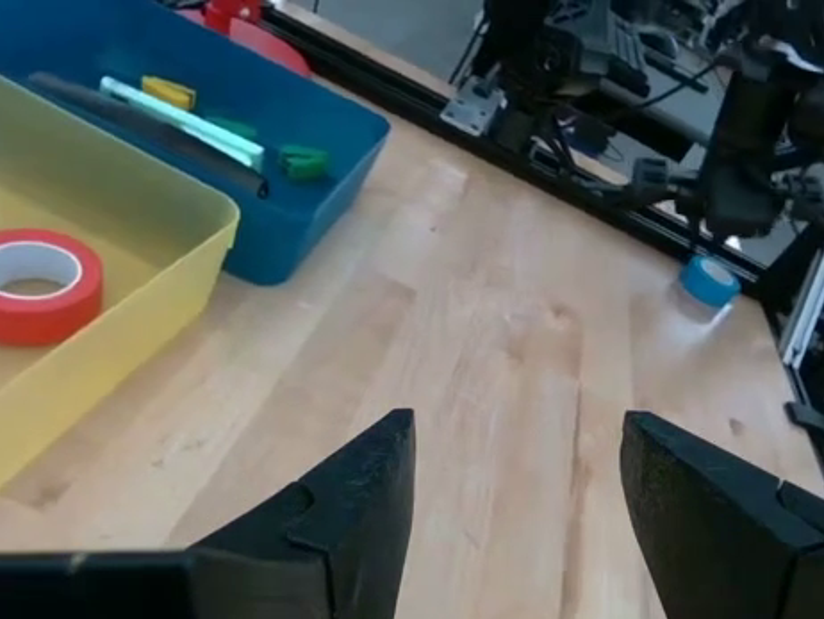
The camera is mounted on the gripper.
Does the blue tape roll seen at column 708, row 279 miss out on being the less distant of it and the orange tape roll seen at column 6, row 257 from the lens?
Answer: Yes
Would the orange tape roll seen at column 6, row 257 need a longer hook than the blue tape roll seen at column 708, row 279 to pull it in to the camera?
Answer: No
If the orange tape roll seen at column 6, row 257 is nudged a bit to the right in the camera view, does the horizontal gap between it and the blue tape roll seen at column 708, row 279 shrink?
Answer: Yes
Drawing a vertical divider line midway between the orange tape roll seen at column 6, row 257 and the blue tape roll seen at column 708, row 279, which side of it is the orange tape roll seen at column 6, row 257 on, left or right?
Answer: Left
